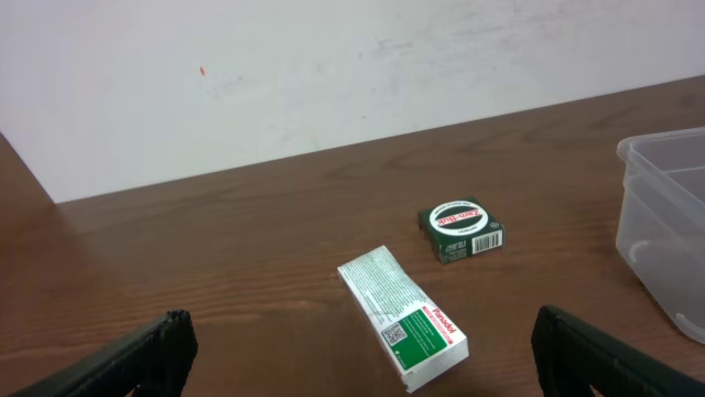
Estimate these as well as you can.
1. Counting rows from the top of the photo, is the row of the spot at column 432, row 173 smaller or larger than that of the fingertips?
smaller
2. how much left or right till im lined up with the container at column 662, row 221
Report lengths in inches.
8.2 right
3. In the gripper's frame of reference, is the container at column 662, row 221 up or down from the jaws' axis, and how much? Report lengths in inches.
1.8 down
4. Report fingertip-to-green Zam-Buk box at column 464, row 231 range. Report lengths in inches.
10.3
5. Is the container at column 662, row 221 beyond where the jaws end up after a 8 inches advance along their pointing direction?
no
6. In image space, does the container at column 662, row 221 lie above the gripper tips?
yes
